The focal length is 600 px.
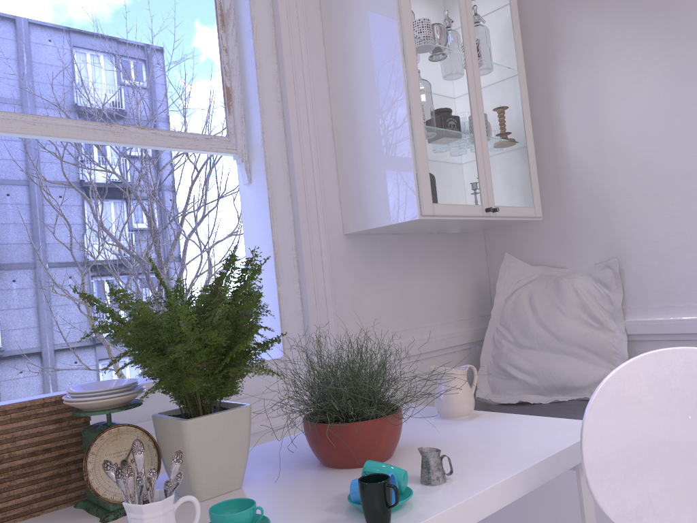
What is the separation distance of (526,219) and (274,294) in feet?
3.67

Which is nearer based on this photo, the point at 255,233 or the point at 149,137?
the point at 149,137

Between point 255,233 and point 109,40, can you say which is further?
point 255,233

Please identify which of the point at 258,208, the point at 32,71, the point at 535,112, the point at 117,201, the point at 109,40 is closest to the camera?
the point at 32,71

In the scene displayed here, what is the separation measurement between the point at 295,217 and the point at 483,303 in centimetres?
116

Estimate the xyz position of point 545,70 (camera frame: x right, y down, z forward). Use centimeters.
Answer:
(89, -86, 271)

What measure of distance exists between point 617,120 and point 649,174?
0.27 meters

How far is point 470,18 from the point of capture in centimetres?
239

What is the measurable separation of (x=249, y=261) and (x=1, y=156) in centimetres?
420

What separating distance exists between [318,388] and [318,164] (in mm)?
1121

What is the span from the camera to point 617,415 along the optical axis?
1127 mm

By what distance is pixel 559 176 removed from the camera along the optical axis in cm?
269

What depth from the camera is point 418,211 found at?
2.07 meters

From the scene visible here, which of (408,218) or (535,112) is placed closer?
(408,218)

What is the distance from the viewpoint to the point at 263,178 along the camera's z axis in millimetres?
2179

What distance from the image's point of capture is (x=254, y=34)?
86.5 inches

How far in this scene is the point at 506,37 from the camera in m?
2.56

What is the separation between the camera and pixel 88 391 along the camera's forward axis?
47.8 inches

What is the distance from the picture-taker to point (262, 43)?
7.28 ft

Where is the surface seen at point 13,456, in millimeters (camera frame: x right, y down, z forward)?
(-681, 396, 1227)

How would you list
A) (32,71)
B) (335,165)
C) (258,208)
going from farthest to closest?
(335,165), (258,208), (32,71)

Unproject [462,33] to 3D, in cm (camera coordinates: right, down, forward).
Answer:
(44, -88, 234)

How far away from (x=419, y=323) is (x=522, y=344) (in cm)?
44
